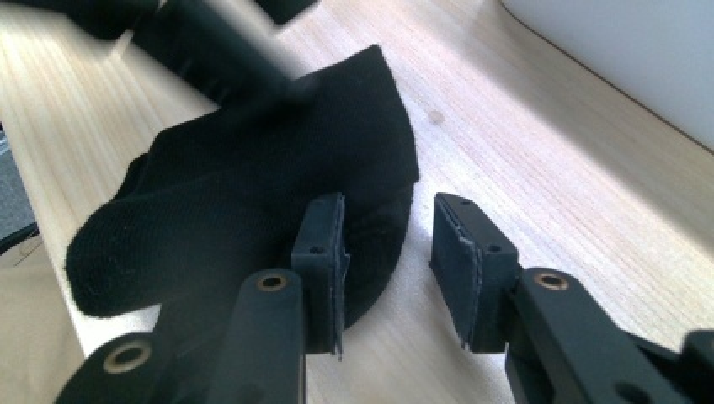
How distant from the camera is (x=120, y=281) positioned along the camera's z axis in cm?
7.9

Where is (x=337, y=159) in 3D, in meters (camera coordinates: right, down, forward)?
(-0.005, -0.012, 0.101)

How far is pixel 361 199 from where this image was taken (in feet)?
0.318

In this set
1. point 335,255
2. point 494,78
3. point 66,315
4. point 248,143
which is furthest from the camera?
point 66,315

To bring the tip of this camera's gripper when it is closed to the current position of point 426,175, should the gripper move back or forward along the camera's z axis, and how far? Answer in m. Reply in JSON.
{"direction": "forward", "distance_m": 0.023}

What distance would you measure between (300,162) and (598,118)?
0.110 metres

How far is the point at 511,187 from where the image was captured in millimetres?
129

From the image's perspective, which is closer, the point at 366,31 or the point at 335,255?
the point at 335,255

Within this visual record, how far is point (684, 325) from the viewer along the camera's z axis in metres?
0.107

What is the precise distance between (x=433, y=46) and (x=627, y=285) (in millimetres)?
114

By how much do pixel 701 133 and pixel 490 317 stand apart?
0.108m

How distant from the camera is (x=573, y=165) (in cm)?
12.8

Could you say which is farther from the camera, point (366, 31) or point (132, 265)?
point (366, 31)

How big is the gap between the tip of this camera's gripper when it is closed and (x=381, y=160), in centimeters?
2.5

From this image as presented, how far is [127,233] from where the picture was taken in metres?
0.079

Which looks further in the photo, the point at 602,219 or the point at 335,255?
the point at 602,219

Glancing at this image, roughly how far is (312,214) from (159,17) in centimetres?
5.0

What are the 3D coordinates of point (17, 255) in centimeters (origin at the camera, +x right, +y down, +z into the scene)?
(-25.7, 4.0, 27.6)

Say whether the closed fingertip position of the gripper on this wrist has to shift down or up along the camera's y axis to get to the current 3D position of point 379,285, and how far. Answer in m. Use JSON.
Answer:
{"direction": "down", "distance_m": 0.018}

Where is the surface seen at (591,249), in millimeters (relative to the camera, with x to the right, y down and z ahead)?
(77, 15, 118)

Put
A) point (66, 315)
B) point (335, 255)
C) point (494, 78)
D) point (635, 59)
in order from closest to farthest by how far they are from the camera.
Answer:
point (335, 255)
point (635, 59)
point (494, 78)
point (66, 315)

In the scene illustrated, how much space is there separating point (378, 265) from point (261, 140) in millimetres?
47

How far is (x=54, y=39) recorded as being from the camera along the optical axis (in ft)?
0.629

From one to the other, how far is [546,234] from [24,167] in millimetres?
220

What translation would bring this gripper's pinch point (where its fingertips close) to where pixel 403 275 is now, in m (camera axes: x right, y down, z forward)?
(0.007, 0.016, 0.011)

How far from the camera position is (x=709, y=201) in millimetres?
118

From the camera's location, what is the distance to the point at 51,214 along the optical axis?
15.3cm
